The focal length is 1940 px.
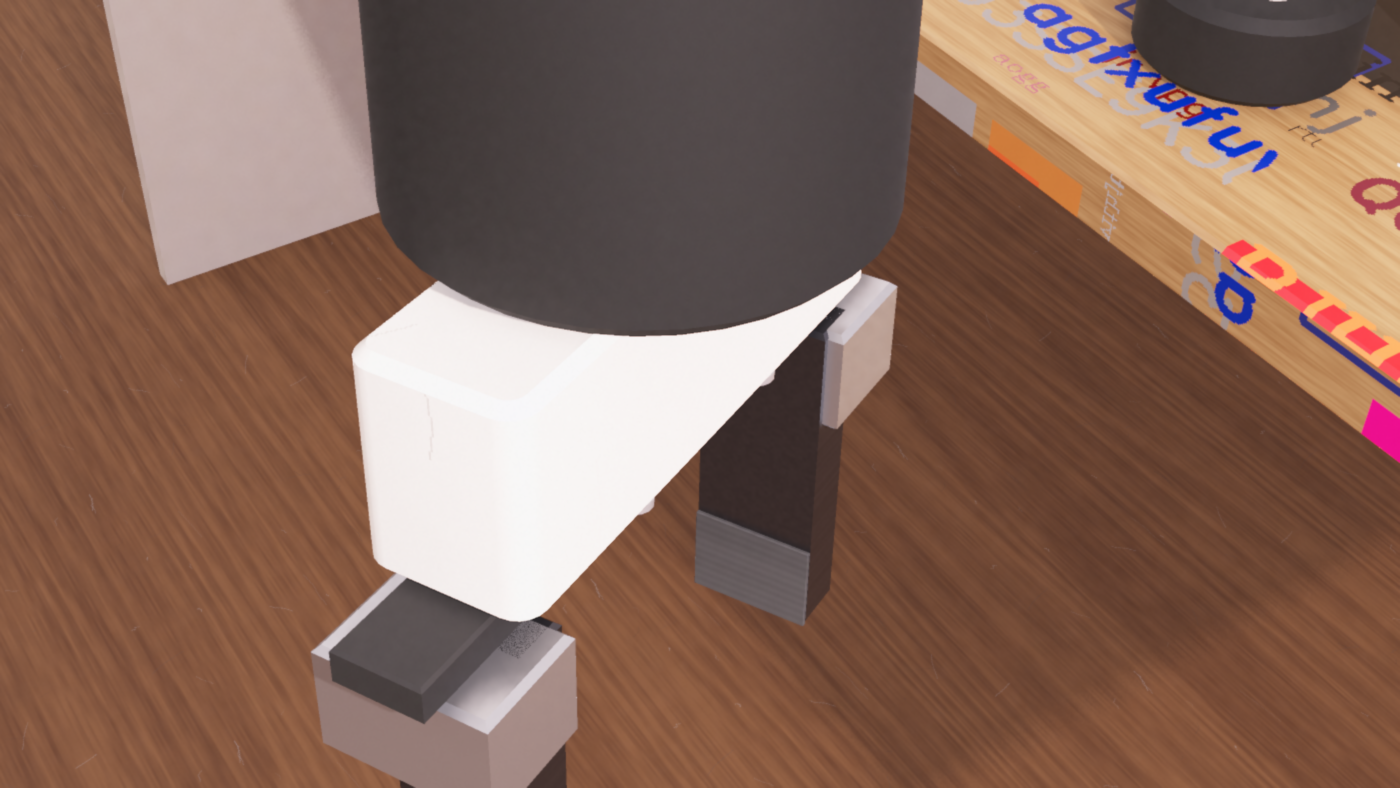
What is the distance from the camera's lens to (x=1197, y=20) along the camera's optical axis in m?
0.671

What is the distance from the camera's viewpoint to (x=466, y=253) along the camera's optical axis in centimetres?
22.8

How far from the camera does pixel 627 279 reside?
0.222 meters

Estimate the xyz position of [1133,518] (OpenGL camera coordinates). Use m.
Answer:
(0.385, -0.111, -1.726)

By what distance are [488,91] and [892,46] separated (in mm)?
47

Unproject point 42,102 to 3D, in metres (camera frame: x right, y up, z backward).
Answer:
(-0.741, 0.328, -2.189)

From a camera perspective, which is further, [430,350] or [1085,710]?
[1085,710]

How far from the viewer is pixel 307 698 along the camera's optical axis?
1.556 metres

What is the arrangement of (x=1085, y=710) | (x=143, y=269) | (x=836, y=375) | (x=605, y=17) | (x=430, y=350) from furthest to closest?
(x=143, y=269)
(x=1085, y=710)
(x=836, y=375)
(x=430, y=350)
(x=605, y=17)

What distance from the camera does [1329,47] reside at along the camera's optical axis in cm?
66.9

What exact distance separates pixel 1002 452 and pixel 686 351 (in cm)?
156.2

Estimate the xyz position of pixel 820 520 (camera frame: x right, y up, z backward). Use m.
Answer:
(0.020, -0.021, -0.327)

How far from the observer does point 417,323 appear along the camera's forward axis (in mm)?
232

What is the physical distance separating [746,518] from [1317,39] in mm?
416

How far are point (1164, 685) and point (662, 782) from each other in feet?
1.378

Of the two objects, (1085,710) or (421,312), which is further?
(1085,710)

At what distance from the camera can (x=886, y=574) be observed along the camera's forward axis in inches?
65.73

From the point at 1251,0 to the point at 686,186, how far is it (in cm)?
50.8

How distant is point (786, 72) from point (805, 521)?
12.7cm

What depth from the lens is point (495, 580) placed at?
0.771 feet

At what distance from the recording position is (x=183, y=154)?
1.870 m

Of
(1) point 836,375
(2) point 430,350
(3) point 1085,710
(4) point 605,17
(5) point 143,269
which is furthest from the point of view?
(5) point 143,269

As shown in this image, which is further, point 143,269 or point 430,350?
point 143,269
